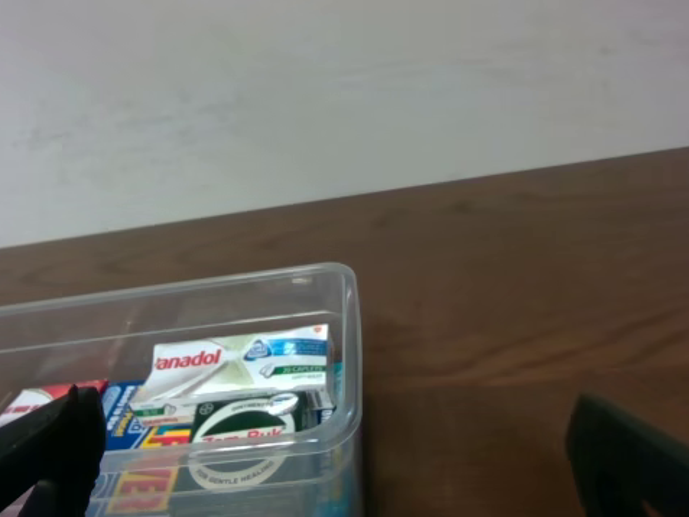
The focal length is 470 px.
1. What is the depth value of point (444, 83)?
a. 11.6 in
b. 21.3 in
b. 21.3 in
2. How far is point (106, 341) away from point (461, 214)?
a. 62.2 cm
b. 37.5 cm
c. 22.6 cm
b. 37.5 cm
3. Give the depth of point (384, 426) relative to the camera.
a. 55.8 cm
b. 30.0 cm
b. 30.0 cm
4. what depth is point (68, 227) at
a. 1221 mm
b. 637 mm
b. 637 mm
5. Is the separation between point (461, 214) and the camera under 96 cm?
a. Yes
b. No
a. Yes
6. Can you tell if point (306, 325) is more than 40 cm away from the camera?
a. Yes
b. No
b. No
